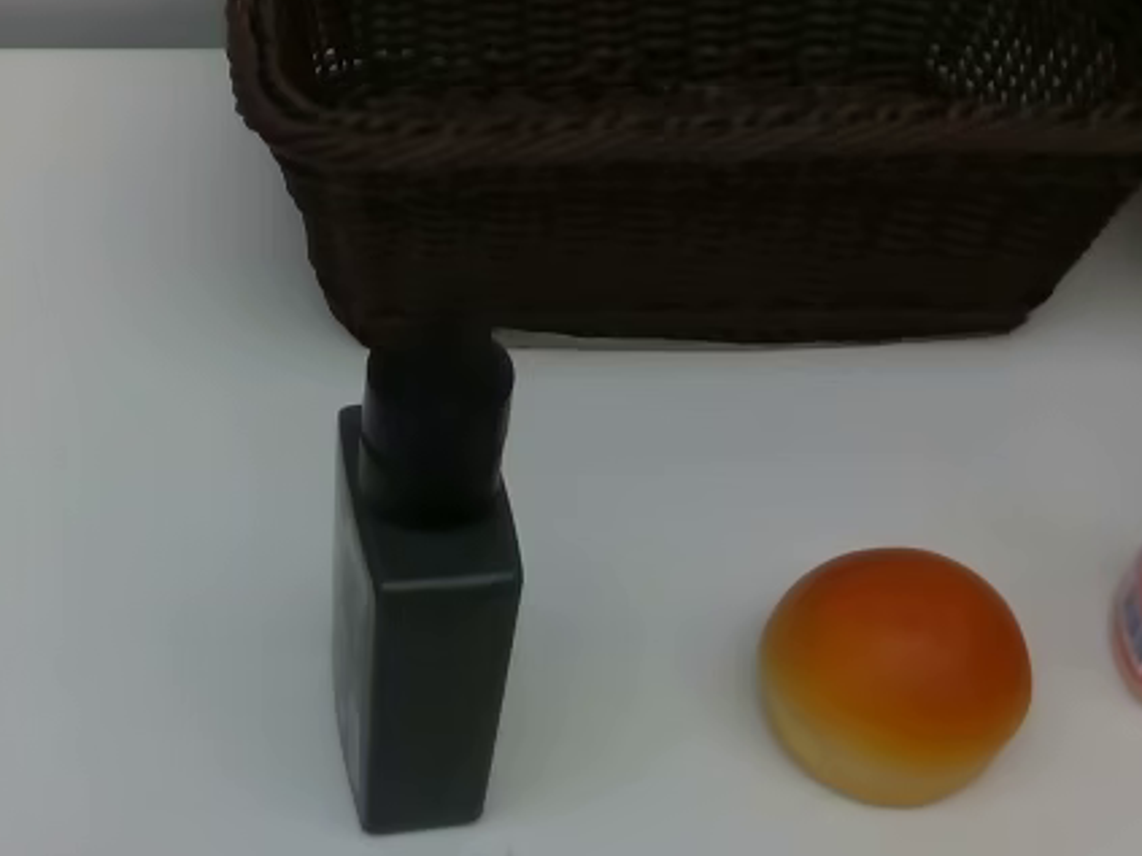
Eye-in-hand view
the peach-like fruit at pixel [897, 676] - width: 7 centimeters
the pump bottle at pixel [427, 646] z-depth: 36 centimeters
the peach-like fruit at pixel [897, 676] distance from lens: 41 centimeters
